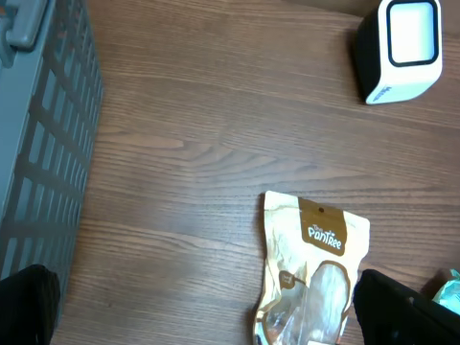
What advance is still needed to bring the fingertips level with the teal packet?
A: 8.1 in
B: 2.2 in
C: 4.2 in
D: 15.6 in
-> A
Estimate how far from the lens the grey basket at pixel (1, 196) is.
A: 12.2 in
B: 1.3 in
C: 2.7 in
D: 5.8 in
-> D
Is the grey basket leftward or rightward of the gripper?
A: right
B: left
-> B
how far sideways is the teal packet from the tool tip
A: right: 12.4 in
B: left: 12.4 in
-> A
